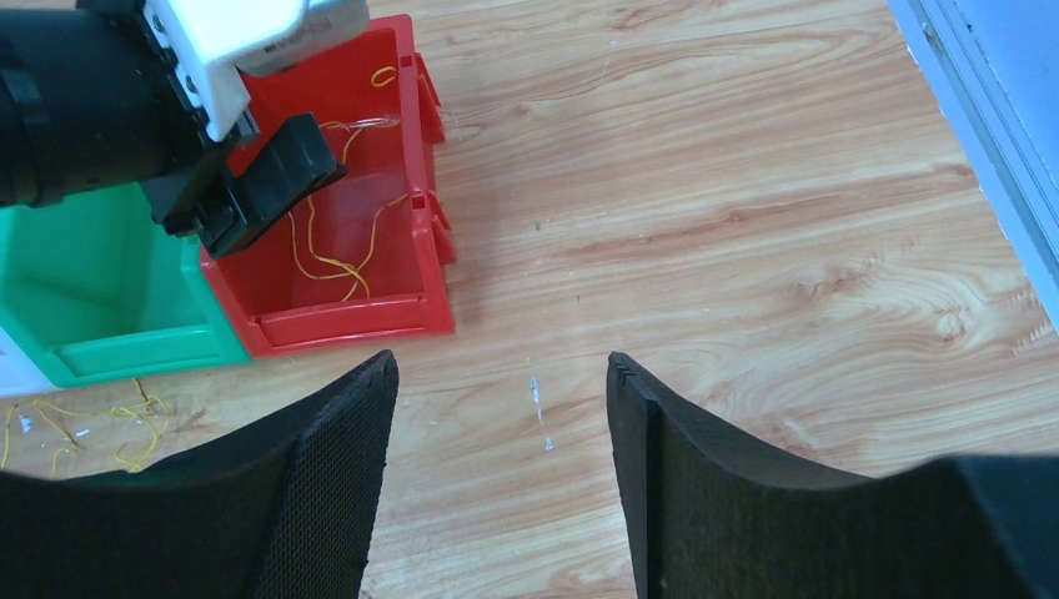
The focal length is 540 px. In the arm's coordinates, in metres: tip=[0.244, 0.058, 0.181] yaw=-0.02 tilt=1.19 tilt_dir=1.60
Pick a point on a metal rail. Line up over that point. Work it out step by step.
Metal rail: at (987, 112)
Where the gripper would land: (549, 422)
Offset right in the image ≈ 0.296 m
Offset up in the image ≈ 0.203 m
Image right, in the arm's axes = (cos(yaw), sin(yaw)) = (cos(-0.02), sin(-0.02)) = (1.000, -0.020)
Image up, in the arm's axes = (-sin(yaw), cos(yaw)) = (0.020, 1.000)
Move = offset right × image right + offset up × image up = 0.296 × (1.000, -0.020) + 0.203 × (0.020, 1.000) = (0.300, 0.197) m
New position = tip + move = (0.244, 0.058) + (0.300, 0.197) = (0.544, 0.255) m
Distance to move = √(0.300² + 0.197²) = 0.359 m
Already lined up (within 0.02 m)? 0.359 ≥ 0.02, so no
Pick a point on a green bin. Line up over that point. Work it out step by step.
Green bin: at (114, 293)
Where the gripper would land: (549, 422)
Offset right in the image ≈ -0.287 m
Offset up in the image ≈ 0.083 m
Image right, in the arm's axes = (cos(yaw), sin(yaw)) = (cos(-0.02), sin(-0.02)) = (1.000, -0.020)
Image up, in the arm's axes = (-sin(yaw), cos(yaw)) = (0.020, 1.000)
Move = offset right × image right + offset up × image up = -0.287 × (1.000, -0.020) + 0.083 × (0.020, 1.000) = (-0.285, 0.089) m
New position = tip + move = (0.244, 0.058) + (-0.285, 0.089) = (-0.041, 0.147) m
Distance to move = √((-0.285)² + 0.089²) = 0.299 m
Already lined up (within 0.02 m)? 0.299 ≥ 0.02, so no
